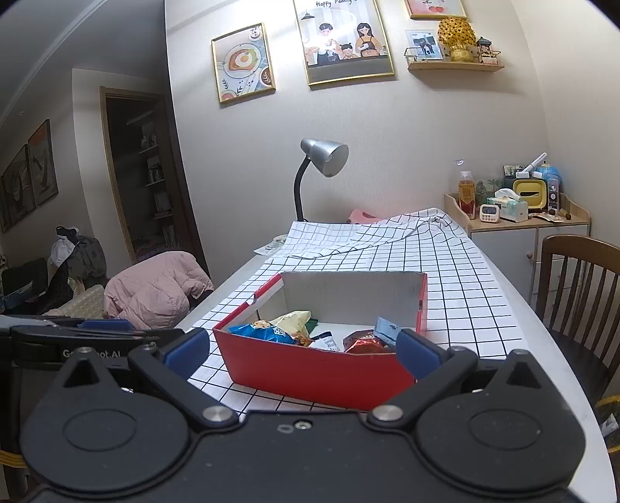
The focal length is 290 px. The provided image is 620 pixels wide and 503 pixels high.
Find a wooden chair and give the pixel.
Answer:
(577,302)

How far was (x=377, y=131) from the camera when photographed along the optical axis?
1.15 meters

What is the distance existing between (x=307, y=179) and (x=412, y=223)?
21.35 inches

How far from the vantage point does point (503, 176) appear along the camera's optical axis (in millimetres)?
1030

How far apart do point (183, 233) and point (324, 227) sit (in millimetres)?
2261

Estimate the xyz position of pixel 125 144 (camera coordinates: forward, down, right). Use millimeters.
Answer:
(2865, -1476, -2227)

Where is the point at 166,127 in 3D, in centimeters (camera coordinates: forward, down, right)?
(256.8, -144.6, -147.0)

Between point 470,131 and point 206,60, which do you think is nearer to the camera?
point 470,131

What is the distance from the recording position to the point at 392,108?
109.3 centimetres

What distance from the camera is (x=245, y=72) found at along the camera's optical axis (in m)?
1.15

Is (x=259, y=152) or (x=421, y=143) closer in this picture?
(x=421, y=143)

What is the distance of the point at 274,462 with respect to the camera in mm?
43

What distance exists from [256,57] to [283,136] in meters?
0.44

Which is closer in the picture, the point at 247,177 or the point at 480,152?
the point at 480,152

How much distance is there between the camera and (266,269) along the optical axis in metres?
0.94

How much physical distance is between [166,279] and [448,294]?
3.699 feet

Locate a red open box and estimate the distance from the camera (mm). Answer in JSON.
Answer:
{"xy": [310, 372], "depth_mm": 341}

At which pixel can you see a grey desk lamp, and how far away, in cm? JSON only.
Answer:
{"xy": [322, 163], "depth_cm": 98.2}

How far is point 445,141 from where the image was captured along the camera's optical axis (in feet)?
3.55

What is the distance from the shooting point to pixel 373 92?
3.569ft
